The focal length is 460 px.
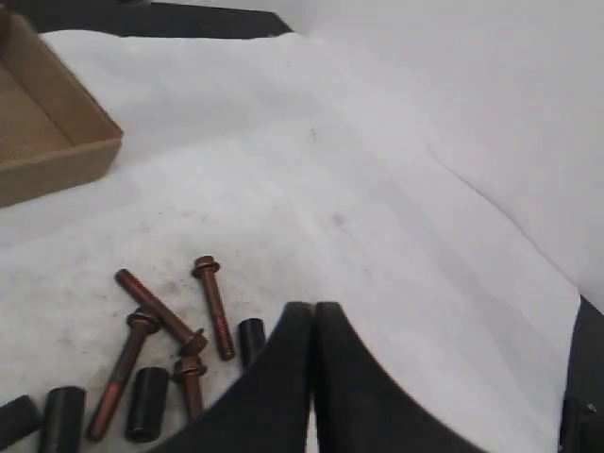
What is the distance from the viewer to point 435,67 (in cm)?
63.3

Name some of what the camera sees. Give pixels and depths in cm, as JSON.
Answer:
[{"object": "bolts", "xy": [216, 307], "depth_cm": 31.5}]

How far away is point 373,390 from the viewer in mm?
77

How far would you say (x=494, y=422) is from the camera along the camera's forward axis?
38.7cm

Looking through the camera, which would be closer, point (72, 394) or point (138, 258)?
point (72, 394)

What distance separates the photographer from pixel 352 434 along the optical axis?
0.064 metres

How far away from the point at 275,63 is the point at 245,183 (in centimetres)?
29.6

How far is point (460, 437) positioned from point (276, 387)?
2.9cm

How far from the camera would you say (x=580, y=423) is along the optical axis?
1.388 feet

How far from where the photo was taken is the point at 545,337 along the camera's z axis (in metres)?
0.519

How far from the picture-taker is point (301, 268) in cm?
40.2

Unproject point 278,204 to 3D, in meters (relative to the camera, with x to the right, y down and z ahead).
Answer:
(-0.023, -0.002, 0.450)

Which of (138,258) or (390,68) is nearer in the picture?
(138,258)

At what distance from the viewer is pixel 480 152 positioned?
641 millimetres

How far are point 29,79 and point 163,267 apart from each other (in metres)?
0.171

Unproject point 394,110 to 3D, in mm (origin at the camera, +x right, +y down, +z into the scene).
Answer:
(136, -141, 689)

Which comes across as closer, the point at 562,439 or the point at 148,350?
the point at 148,350

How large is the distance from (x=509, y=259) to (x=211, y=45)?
477 millimetres
